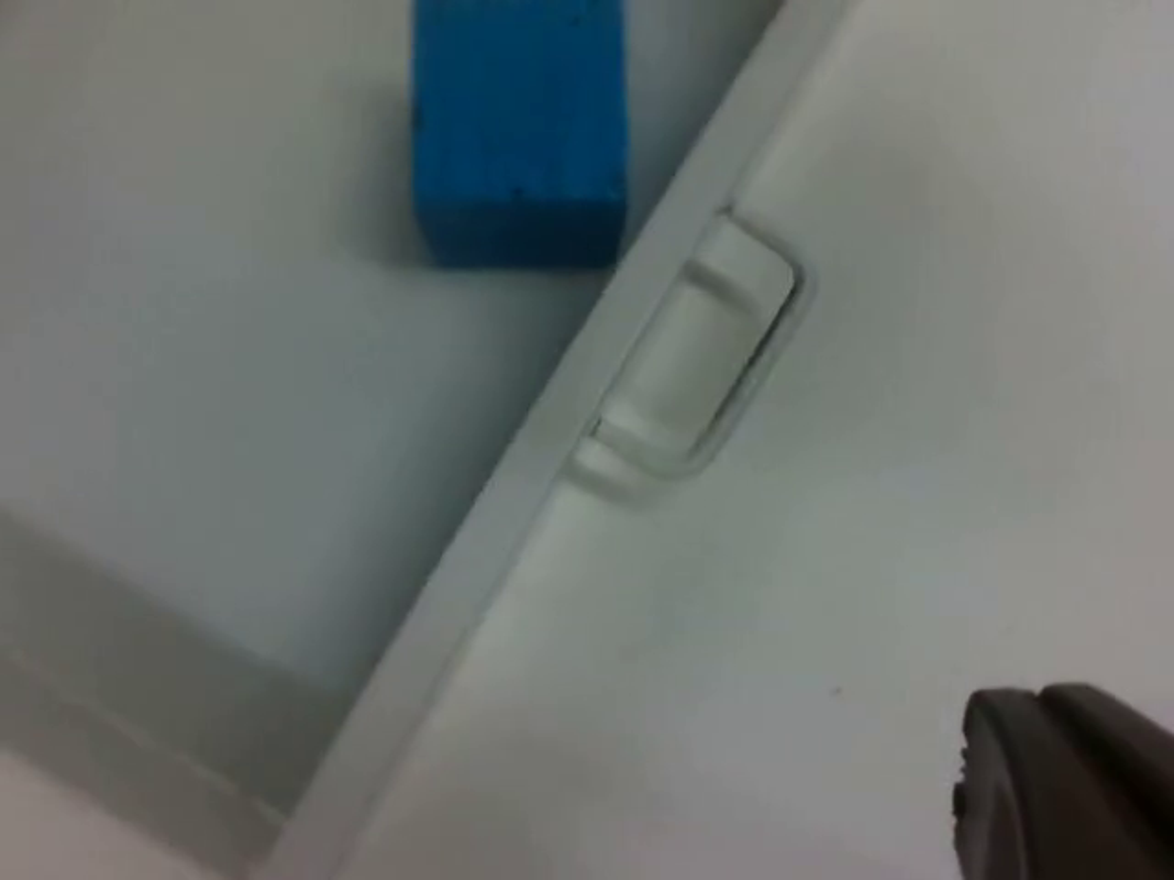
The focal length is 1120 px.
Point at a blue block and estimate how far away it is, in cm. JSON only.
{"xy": [518, 127], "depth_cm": 26.7}
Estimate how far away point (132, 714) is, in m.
0.292
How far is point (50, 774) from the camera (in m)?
0.290
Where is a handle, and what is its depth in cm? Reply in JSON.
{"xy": [696, 360], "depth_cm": 30.2}
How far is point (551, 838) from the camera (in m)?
0.278
